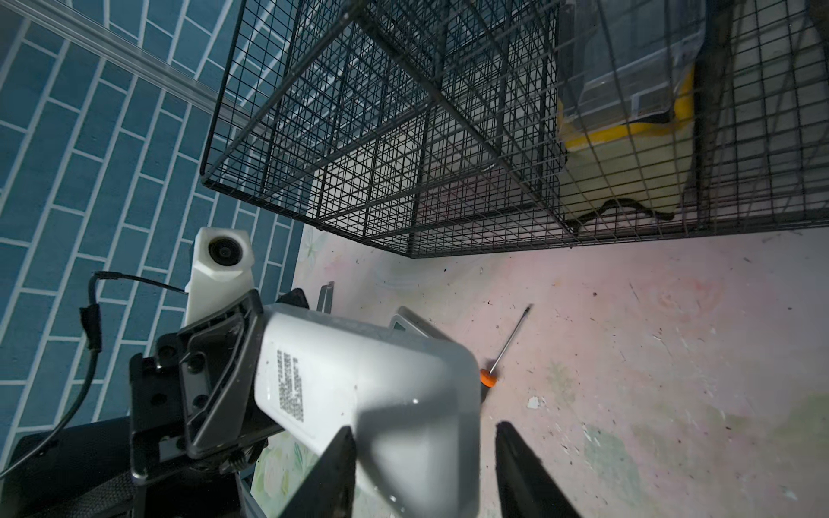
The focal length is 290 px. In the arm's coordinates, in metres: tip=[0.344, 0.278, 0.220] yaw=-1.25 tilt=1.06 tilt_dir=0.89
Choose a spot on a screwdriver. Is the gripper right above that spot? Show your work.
Screwdriver: pixel (488, 378)
Spot straight below the gripper: (418, 438)
Error right in the picture ≈ -0.087 m, ignoring height (the point only appears right of the landing spot because of the viewpoint)
Error up in the picture ≈ 0.023 m
Picture right, in the arm's axes = (cos(yaw), sin(yaw)) = (cos(-1.25), sin(-1.25)) = (0.315, -0.949)
Picture up, in the arm's axes = (-sin(yaw), cos(yaw)) = (0.949, 0.315)
Move = error right × picture right + error up × picture up = -0.087 × (0.315, -0.949) + 0.023 × (0.949, 0.315) = (-0.006, 0.090) m
Goal = tip + move = (0.344, 0.278) + (-0.006, 0.090) = (0.338, 0.368) m
Length of the move = √((-0.006)² + 0.090²) = 0.090 m
Lined up (within 0.02 m)? 0.090 ≥ 0.02, so no
